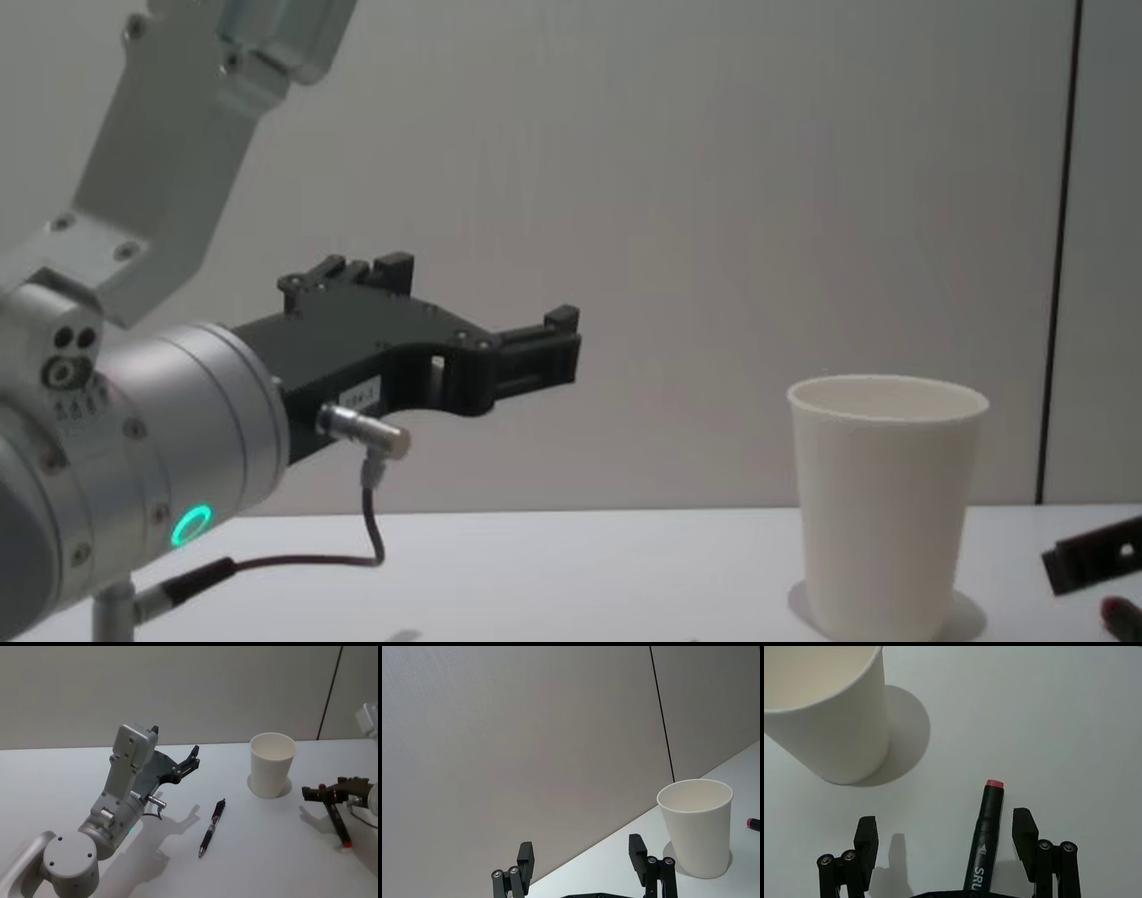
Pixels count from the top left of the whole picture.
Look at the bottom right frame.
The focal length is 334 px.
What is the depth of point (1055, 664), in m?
0.29
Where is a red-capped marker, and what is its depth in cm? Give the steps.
Location: (985, 847)
Edge pixels: (974, 834), (997, 839)
Size in the image = √((997 - 974)² + (839 - 834)²) = 24 px
Real size ≈ 1.5 cm
Distance from the camera = focal length × real size / size in the image = 334 × 1.5 / 24 = 20.9 cm
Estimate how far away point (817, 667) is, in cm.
22.0
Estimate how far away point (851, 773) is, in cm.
22.3
